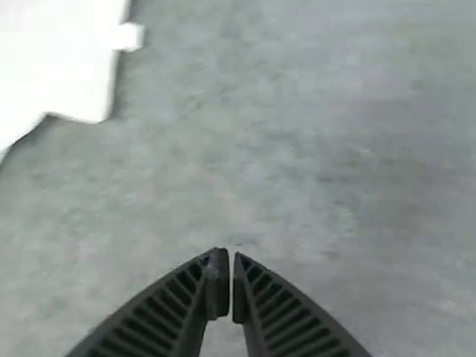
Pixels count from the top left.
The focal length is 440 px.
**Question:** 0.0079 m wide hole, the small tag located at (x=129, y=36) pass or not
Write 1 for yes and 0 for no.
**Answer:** 0

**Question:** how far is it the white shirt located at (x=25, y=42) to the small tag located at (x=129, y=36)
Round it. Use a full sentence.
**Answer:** Taking depth into account, the white shirt located at (x=25, y=42) and the small tag located at (x=129, y=36) are 6 cm apart.

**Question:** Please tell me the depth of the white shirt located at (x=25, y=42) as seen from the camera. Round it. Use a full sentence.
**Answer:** The range from the camera to the white shirt located at (x=25, y=42) is 26 cm.

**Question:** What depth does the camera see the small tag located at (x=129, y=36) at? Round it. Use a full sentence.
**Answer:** Relative to the camera, the small tag located at (x=129, y=36) sits at a depth of 27 cm.

